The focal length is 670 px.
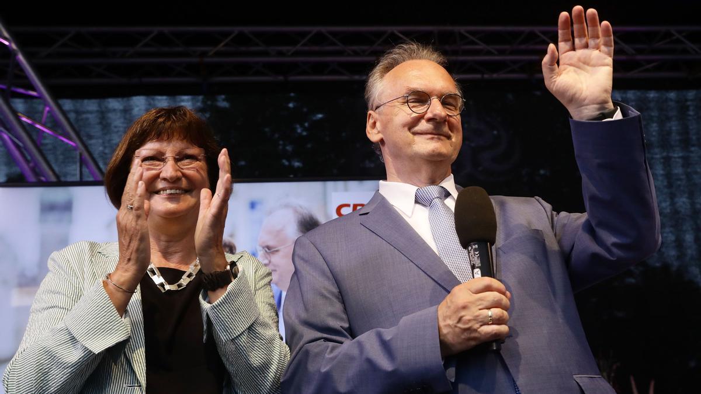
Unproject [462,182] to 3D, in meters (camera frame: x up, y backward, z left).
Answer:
(0.12, -5.27, -0.89)

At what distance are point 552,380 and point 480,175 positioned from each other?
12.7 ft

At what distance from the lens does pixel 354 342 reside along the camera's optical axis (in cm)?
173

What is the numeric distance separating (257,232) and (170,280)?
1806 millimetres

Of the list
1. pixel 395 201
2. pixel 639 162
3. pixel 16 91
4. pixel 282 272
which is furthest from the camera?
pixel 16 91

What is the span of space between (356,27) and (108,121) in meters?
2.16

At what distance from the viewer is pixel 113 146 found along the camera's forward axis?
5.43 meters

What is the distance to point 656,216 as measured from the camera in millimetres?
1844

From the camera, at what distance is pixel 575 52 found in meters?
1.90

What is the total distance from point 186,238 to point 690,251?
15.8 feet

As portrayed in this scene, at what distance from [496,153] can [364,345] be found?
405 centimetres

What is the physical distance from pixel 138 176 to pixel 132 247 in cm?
23

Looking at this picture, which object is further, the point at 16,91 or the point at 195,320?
the point at 16,91

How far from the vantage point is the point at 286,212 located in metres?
3.90

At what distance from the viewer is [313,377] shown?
5.75 feet

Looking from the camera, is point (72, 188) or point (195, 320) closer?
point (195, 320)

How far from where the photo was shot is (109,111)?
18.0 ft

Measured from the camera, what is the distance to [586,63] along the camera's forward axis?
1.87m

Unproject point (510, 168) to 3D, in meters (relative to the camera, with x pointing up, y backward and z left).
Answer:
(0.24, -5.50, -1.32)

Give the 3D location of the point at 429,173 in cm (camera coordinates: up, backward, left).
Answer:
(8, -215, -25)

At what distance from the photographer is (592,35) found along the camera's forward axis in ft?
6.17

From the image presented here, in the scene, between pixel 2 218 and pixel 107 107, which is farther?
pixel 107 107

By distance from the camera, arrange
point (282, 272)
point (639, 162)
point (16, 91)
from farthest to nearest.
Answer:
point (16, 91)
point (282, 272)
point (639, 162)
